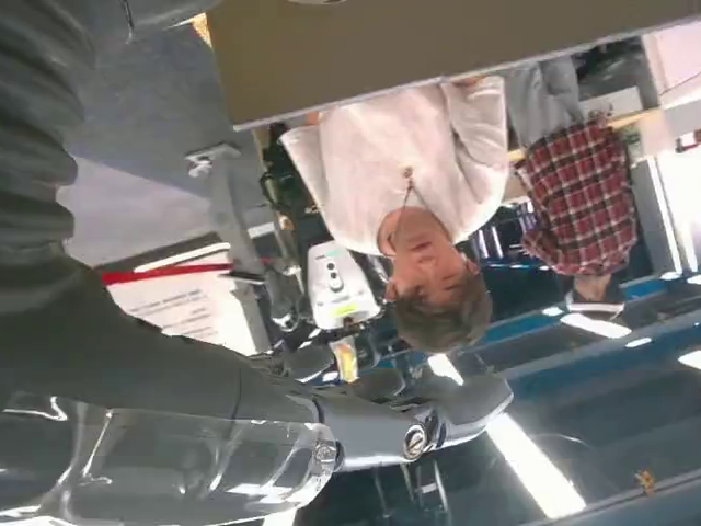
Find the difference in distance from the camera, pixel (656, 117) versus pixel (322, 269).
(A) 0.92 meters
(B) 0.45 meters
(B) 0.45 meters

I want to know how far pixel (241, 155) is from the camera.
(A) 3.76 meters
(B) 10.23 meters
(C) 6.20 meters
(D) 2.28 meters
(A) 3.76 meters

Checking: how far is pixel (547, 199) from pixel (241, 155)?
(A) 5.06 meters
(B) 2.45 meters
(B) 2.45 meters

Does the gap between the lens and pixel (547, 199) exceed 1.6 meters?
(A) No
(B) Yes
(B) Yes

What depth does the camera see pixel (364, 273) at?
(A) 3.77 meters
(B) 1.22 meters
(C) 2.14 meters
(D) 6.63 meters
(C) 2.14 meters

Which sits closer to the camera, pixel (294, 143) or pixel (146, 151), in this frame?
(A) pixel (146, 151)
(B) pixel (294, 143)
(B) pixel (294, 143)

